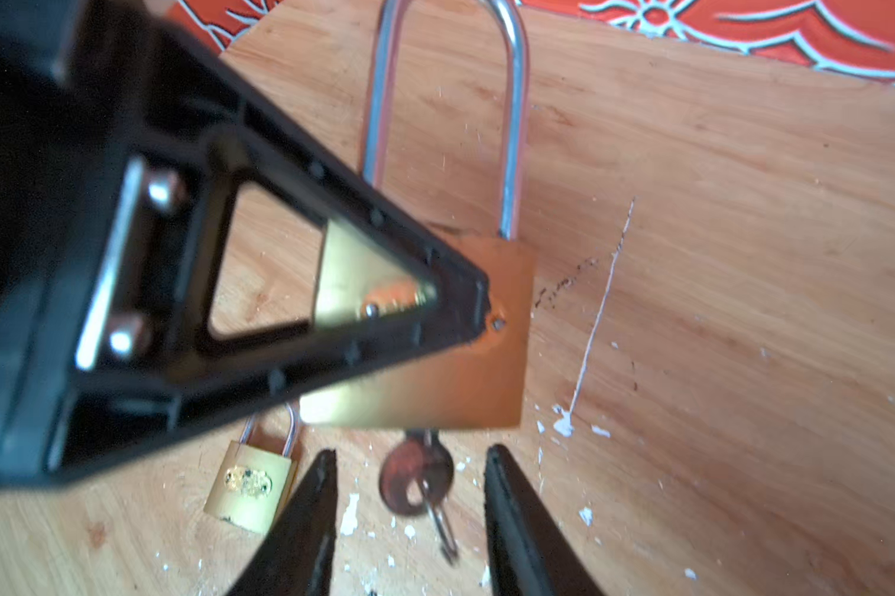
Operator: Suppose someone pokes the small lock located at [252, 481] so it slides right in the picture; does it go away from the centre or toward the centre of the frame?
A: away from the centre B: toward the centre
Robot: B
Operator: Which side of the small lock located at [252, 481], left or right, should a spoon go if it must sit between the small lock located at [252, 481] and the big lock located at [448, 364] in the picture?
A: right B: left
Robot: A
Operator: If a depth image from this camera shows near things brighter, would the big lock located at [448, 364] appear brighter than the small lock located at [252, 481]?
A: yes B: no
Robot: A
